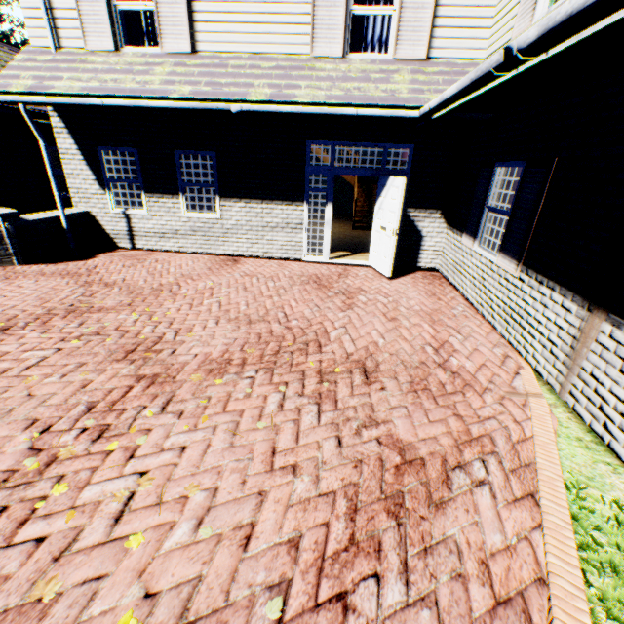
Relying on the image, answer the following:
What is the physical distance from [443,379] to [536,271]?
6.73 feet

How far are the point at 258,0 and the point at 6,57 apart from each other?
400 inches

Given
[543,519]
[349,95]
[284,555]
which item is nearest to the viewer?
[284,555]

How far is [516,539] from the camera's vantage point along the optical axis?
218cm

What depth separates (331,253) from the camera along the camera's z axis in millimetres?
9320

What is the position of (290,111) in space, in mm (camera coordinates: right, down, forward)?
(-421, -3841, 5980)

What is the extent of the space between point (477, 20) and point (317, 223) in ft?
28.4

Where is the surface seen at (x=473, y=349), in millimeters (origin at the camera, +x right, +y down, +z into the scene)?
(2436, 567, 4711)

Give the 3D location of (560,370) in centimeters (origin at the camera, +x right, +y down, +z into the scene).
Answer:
(297, 71, 373)

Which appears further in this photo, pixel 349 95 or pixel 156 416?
pixel 349 95

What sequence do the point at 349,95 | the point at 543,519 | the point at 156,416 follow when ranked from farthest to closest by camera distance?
1. the point at 349,95
2. the point at 156,416
3. the point at 543,519

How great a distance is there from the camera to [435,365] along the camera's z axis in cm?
424

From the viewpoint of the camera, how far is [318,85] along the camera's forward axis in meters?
6.27

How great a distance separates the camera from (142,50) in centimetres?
694

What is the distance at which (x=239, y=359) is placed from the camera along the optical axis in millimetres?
4031

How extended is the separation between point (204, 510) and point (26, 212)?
1179 centimetres

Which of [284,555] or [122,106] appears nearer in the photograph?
[284,555]

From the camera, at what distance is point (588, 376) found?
10.9 ft

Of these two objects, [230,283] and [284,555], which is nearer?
[284,555]

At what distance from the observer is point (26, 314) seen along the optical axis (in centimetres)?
469

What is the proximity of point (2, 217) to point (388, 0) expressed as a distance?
9.17 m

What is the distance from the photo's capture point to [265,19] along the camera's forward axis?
654 centimetres

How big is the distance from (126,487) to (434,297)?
20.2ft
